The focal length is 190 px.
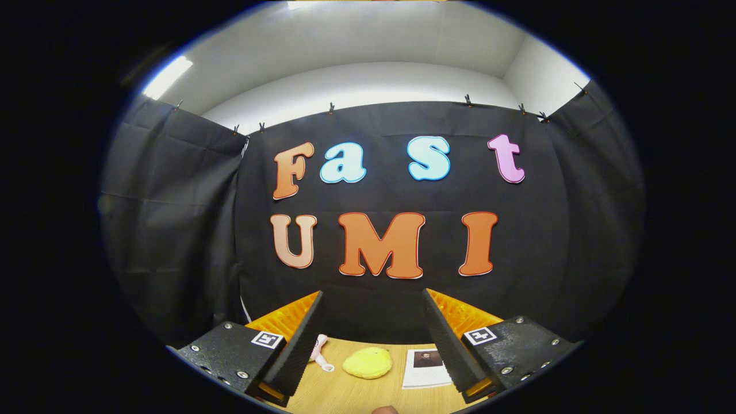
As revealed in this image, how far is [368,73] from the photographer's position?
3.450ft

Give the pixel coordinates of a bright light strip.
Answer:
(167,77)

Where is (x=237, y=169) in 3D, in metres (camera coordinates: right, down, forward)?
(-1.065, -0.404, 1.165)

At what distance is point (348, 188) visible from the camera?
3.030ft

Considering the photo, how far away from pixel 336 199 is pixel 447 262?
63.5cm

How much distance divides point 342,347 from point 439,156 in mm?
1166

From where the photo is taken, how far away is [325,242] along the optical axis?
0.918m

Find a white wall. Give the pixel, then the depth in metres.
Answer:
(368, 85), 1.031 metres

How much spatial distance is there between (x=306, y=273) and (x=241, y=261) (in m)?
0.563

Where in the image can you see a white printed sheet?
(424, 367)

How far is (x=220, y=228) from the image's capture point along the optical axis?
0.958m

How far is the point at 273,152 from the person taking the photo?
1105mm

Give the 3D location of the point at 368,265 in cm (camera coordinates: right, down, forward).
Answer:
(-2.0, 27.1, 84.0)

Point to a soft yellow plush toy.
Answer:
[368,363]

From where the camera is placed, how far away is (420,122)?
881mm

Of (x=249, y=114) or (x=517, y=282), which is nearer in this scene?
(x=517, y=282)

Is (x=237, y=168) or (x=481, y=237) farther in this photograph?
(x=237, y=168)

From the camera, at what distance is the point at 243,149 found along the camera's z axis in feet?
3.975

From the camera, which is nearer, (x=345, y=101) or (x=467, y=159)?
(x=467, y=159)

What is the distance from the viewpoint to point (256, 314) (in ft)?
3.232

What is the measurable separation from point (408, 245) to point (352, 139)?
703 millimetres
